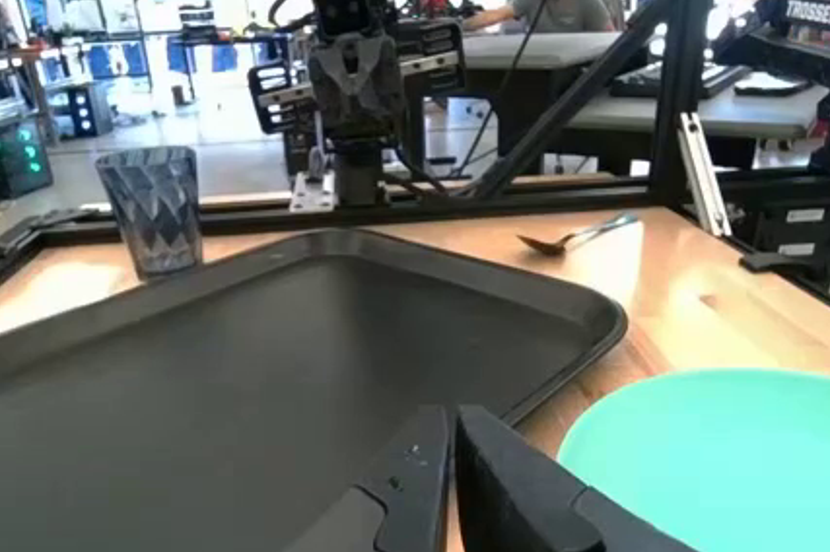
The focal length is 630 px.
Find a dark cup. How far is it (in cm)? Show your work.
Pixel: (148, 175)
Endpoints: (117, 220), (198, 197)
Apparent size = √((198 - 117)² + (220 - 197)²) = 84 px
True size ≈ 7.4 cm
Distance = focal length × true size / apparent size = 630 × 7.4 / 84 = 55.5 cm
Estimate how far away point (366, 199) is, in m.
0.738
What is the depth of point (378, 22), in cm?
52.5
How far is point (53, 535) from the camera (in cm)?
31.0
